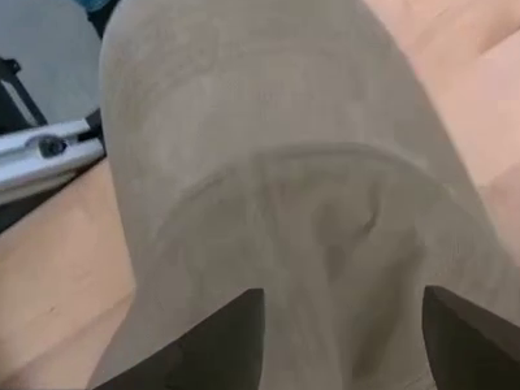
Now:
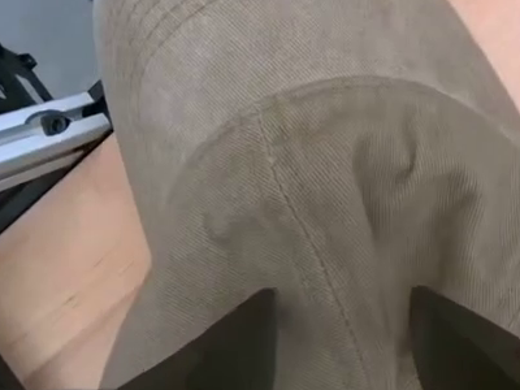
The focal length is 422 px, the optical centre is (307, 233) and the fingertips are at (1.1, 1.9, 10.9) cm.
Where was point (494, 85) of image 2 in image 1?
[449, 153]
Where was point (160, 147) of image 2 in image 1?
[155, 184]
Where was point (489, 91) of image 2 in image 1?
[443, 160]
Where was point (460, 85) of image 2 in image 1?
[420, 153]
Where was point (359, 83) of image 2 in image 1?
[335, 149]
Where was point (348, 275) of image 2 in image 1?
[308, 310]
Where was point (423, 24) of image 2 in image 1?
[394, 98]
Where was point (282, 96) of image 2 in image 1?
[269, 153]
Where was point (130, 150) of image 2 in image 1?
[125, 181]
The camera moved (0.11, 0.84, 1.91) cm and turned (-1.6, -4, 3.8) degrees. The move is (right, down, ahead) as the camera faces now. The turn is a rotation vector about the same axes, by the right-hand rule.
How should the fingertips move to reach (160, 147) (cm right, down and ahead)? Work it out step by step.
Match in image 1: (155, 184)
Lens distortion: small
Without the rotation = (155, 184) rotated by (1.6, 4, -3.8) degrees = (184, 182)
Shift in y = 182 − 147 = 35 px
Pixels from centre = 182 − 233 = -51 px
Depth = (focal length × move down − pixels from centre × move ahead) ÷ shift = (422 × 0.84 − (-51) × 1.91) ÷ 35 = (354.48 − (-97.41)) ÷ 35 = 451.89 ÷ 35 = 12.9 cm
Right of the camera = (x − centre x) × depth ÷ focal length = (160 − 307) × 12.9 ÷ 422 = -4.5 cm
Down from the camera = (y − centre y) × depth ÷ focal length = (147 − 233) × 12.9 ÷ 422 = -2.6 cm
From the fingertips = (right, down, depth) − fingertips = (-4.5, -2.6, 12.9) − (1.1, 1.9, 10.9) = (-5.6, -4.5, 2.0) cm
Between the fingers? no
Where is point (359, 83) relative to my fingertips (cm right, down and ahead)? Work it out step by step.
Match in image 1: (335, 149)
Lens distortion: small
Without the rotation = (335, 149) rotated by (1.6, 4, -3.8) degrees = (359, 133)
Shift in y = 133 − 83 = 50 px
Pixels from centre = 133 − 233 = -100 px
Depth = (focal length × move down − pixels from centre × move ahead) ÷ shift = (422 × 0.84 − (-100) × 1.91) ÷ 50 = (354.48 − (-191)) ÷ 50 = 545.48 ÷ 50 = 10.9 cm
Right of the camera = (x − centre x) × depth ÷ focal length = (359 − 307) × 10.9 ÷ 422 = 1.3 cm
Down from the camera = (y − centre y) × depth ÷ focal length = (83 − 233) × 10.9 ÷ 422 = -3.9 cm
From the fingertips = (right, down, depth) − fingertips = (1.3, -3.9, 10.9) − (1.1, 1.9, 10.9) = (0.2, -5.8, 0.0) cm
Between the fingers? no
